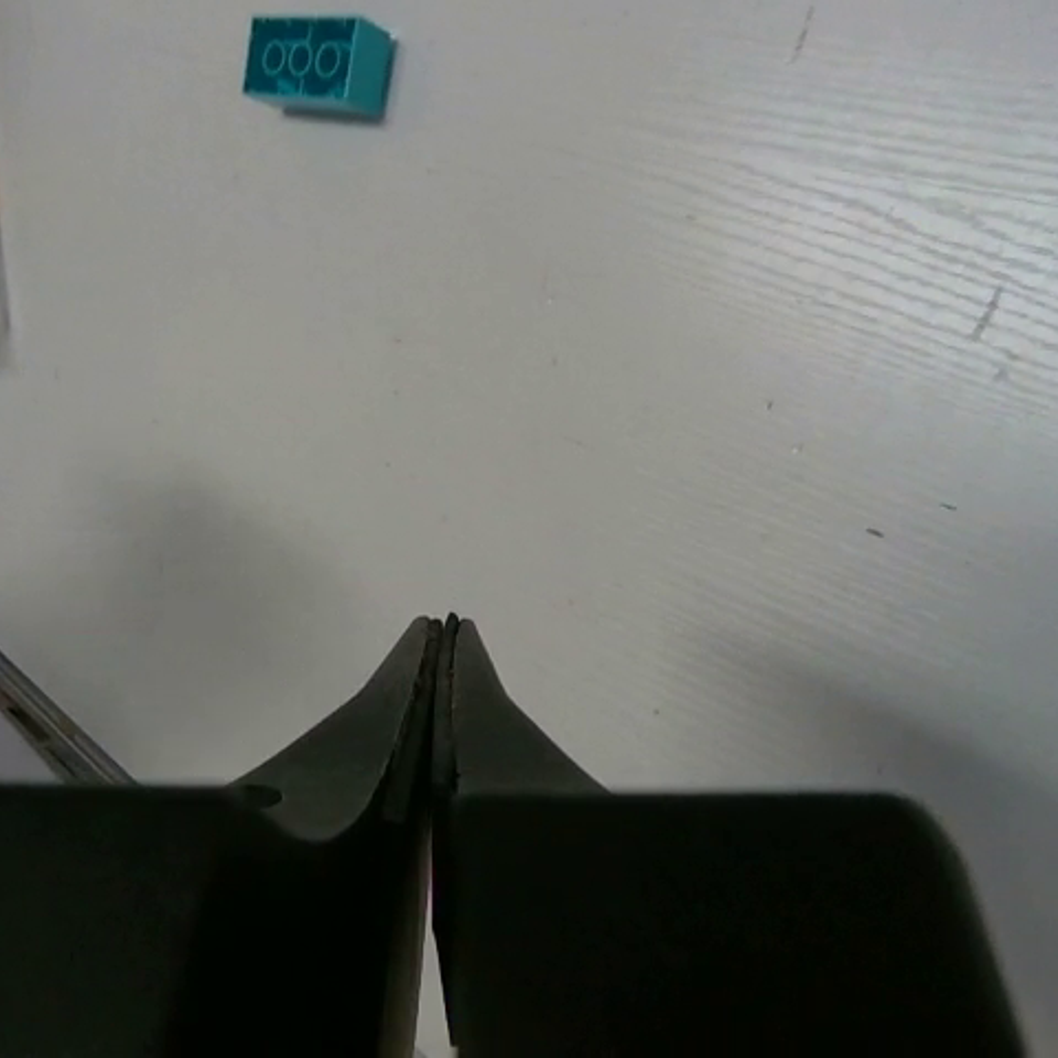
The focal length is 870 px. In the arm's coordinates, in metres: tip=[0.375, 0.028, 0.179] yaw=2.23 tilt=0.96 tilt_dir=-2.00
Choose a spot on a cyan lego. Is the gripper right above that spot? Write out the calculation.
Cyan lego: pixel (307, 65)
Going straight down, the gripper lands at: (744, 563)
Error right in the picture ≈ -0.176 m
Error up in the picture ≈ 0.196 m
Picture right, in the arm's axes = (cos(yaw), sin(yaw)) = (cos(2.23), sin(2.23)) = (-0.612, 0.790)
Picture up, in the arm's axes = (-sin(yaw), cos(yaw)) = (-0.790, -0.612)
Move = error right * picture right + error up * picture up = -0.176 * (-0.612, 0.790) + 0.196 * (-0.790, -0.612) = (-0.047, -0.259) m
Target = tip + move = (0.375, 0.028) + (-0.047, -0.259) = (0.328, -0.231) m
Distance to move = sqrt((-0.047)^2 + (-0.259)^2) = 0.263 m
Lined up (within 0.02 m)? 0.263 >= 0.02, so no
